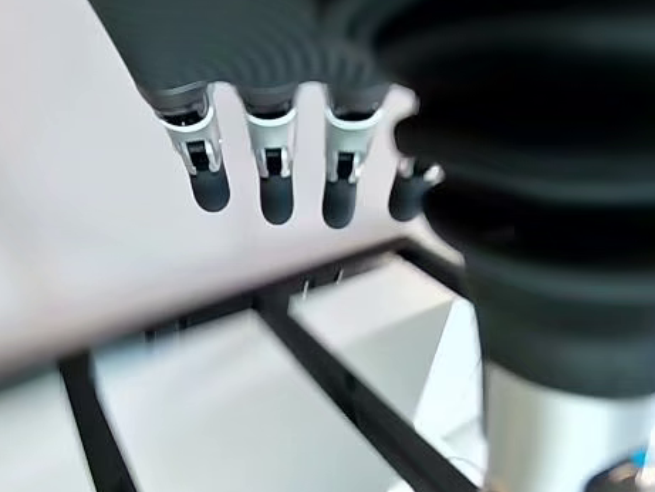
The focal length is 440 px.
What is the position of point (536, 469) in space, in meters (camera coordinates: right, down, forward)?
(0.032, 0.034, 0.064)

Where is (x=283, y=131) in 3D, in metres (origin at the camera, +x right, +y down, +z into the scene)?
(-0.014, -0.038, 0.153)

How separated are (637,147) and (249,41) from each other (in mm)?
52

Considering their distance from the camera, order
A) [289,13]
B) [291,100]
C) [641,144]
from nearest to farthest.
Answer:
[641,144]
[289,13]
[291,100]

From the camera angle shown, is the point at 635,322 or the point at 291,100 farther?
the point at 291,100

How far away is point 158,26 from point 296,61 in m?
0.02

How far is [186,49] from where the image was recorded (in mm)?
71

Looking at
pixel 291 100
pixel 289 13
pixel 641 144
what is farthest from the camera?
pixel 291 100

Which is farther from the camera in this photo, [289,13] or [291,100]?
[291,100]

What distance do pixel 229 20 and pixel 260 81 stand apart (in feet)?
0.04

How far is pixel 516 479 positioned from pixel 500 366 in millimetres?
22

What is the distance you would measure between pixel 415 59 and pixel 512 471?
2.44 inches

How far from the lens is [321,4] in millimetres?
56

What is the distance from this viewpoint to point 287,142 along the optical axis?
0.16 meters

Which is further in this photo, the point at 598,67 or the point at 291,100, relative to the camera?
the point at 291,100

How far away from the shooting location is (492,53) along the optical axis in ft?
0.15

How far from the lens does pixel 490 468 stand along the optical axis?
7.0cm

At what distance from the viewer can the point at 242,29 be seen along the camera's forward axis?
0.213 feet

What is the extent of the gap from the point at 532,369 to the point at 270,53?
58mm

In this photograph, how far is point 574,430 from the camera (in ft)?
0.19

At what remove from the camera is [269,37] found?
6.6 cm

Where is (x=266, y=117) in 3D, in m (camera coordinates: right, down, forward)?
(-0.019, -0.039, 0.142)

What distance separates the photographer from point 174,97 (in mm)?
97
